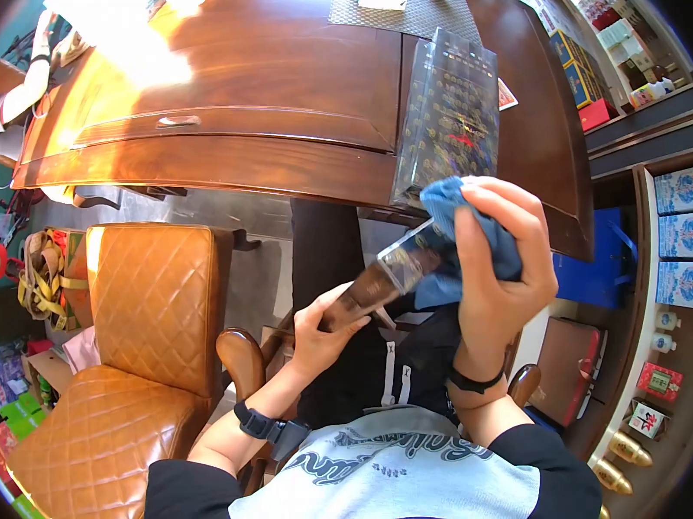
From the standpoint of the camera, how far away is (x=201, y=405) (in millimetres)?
510

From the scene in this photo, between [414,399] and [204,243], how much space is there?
0.522 meters

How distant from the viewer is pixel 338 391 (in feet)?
1.265

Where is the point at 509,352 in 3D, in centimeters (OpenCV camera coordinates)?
(68.6, 38.7, 91.8)

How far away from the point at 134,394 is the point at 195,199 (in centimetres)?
77.3

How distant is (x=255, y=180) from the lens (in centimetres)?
30.2

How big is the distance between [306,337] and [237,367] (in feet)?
0.476

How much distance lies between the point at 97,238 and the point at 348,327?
73.8cm

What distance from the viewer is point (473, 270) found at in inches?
5.76

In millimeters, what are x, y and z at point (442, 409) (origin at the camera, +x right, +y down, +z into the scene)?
(158, 241, 361)

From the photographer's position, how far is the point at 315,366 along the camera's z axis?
31.4 cm

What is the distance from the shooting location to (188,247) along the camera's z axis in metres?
0.532

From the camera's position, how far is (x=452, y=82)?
26.5 cm

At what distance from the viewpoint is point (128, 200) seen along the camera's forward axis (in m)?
0.918

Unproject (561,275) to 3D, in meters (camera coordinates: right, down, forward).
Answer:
(0.902, 0.065, 0.840)

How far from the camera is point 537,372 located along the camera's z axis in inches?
15.88
